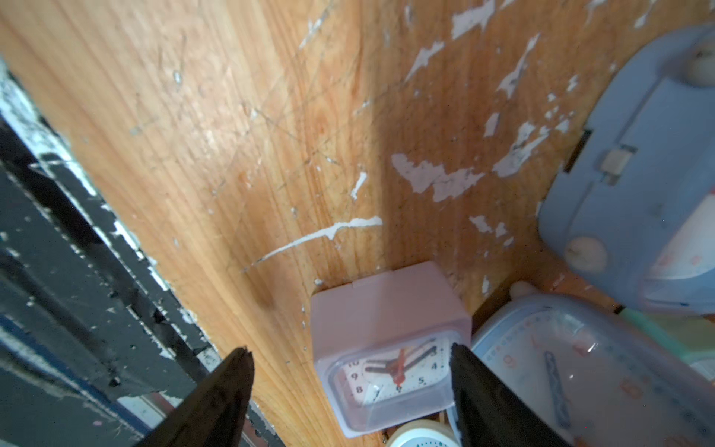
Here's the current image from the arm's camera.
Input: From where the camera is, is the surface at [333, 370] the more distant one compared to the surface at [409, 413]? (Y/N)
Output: N.
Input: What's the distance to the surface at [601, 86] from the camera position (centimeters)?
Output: 9.1cm.
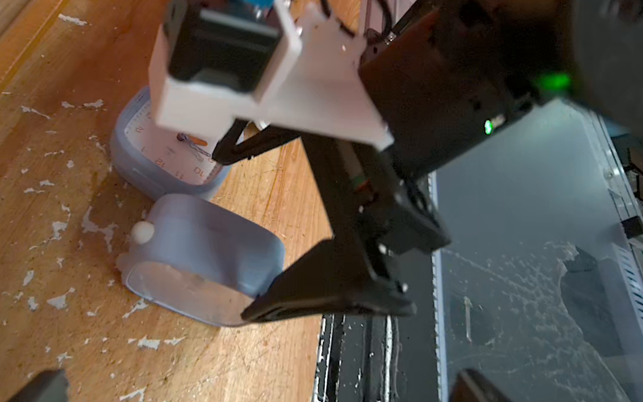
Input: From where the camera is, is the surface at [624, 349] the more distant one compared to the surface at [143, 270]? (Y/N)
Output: Y.
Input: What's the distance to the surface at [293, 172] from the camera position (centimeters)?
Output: 39.3cm.
